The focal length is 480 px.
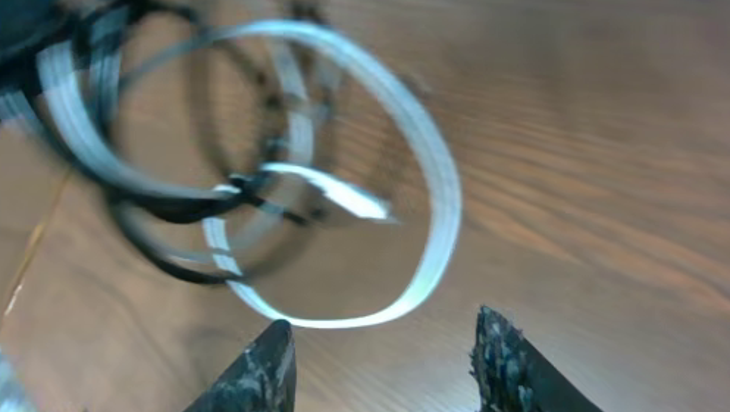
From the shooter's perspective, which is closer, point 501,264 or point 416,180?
point 501,264

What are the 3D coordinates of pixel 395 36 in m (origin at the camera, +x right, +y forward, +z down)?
(0.031, 0.477, -0.172)

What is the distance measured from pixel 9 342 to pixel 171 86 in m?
0.52

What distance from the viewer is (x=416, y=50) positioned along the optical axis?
1.497 ft

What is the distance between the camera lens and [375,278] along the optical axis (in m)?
0.42

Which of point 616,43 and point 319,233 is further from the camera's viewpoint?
point 319,233

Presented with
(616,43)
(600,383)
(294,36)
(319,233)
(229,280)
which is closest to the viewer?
(600,383)

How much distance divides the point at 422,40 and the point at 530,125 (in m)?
0.15

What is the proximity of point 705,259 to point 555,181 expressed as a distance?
10.4cm

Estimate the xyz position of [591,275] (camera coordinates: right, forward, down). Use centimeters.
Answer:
(15.1, 31.6, 4.7)

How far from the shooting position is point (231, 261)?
1.753ft

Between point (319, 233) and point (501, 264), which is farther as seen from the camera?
point (319, 233)

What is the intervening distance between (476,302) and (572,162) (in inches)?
4.89

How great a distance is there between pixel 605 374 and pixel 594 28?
250 millimetres

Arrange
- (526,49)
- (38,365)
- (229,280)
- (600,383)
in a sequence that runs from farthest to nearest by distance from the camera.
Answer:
1. (38,365)
2. (229,280)
3. (526,49)
4. (600,383)

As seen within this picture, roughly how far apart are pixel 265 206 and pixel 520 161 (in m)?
0.28

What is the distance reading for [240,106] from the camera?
60.4 centimetres

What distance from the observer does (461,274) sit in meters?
0.37

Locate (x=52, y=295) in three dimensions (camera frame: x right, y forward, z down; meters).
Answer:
(-0.499, 0.766, 0.142)

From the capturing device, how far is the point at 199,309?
1.785ft

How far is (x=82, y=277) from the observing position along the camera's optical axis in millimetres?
723

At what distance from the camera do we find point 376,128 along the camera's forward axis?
1.507ft

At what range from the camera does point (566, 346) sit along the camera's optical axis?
31.4cm
